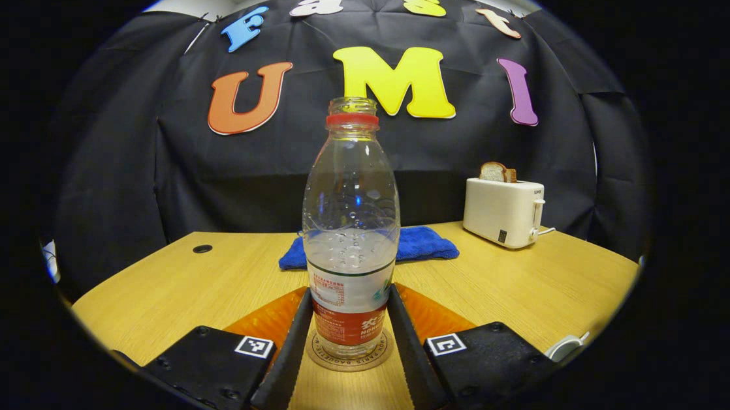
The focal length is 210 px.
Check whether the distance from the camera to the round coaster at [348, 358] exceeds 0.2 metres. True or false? False
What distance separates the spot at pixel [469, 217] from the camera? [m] Around 0.465 metres
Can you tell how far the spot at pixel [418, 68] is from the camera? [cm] Around 45.2 centimetres
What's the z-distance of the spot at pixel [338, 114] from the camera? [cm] Around 9.5 centimetres
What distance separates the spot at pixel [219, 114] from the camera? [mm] Around 442 millimetres
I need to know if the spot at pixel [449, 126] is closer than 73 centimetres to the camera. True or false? True
